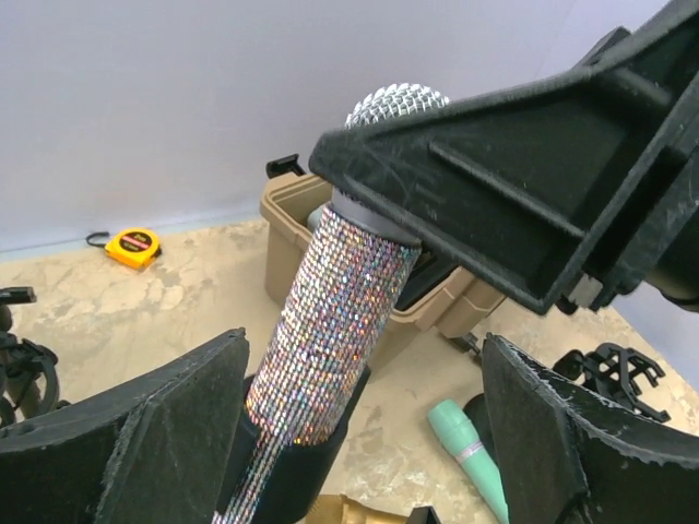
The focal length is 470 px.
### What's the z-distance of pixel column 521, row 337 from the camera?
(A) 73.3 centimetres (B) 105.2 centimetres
A

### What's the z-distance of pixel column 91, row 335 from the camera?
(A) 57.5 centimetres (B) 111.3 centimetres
A

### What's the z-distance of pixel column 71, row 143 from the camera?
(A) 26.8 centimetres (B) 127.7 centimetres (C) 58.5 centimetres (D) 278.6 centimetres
C

